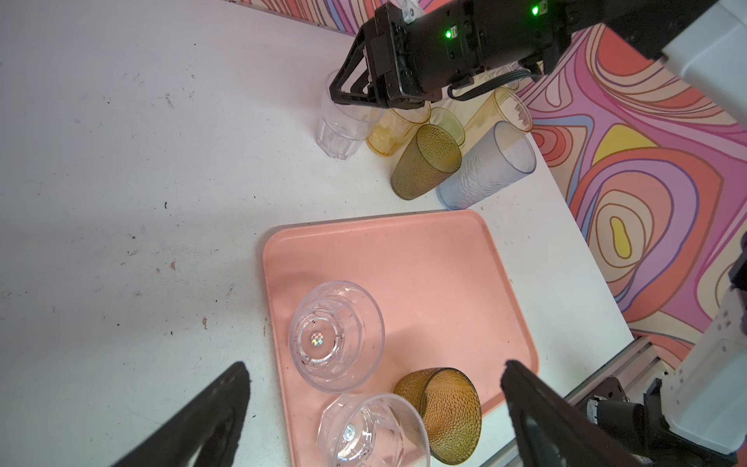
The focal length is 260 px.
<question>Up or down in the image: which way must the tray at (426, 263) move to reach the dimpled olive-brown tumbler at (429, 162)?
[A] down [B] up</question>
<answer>B</answer>
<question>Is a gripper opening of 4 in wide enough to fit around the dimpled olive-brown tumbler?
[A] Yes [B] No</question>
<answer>A</answer>
